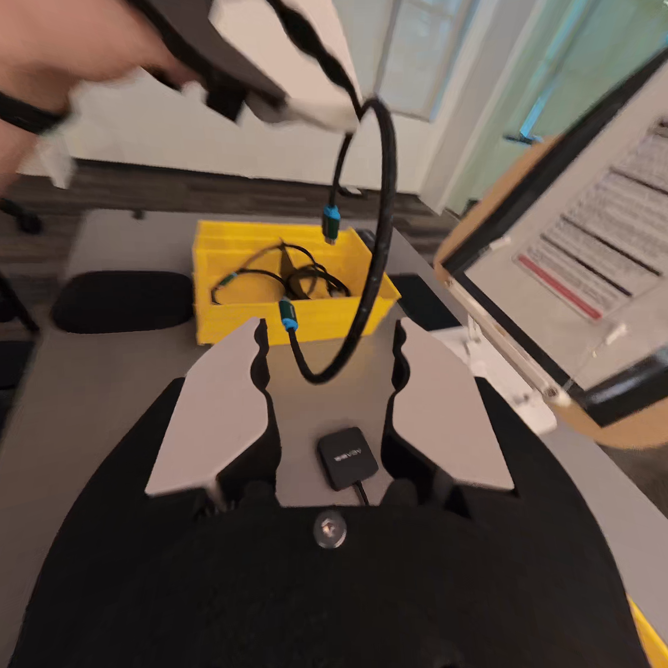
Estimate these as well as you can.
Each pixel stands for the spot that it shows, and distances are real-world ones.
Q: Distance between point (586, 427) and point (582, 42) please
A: approximately 4753 mm
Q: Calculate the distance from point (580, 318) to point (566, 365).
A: approximately 55 mm
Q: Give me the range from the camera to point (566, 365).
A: approximately 311 mm
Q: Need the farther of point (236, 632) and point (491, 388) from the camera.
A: point (491, 388)
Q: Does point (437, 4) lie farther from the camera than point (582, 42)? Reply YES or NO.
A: NO
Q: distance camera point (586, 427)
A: approximately 295 mm
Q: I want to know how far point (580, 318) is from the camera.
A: approximately 310 mm
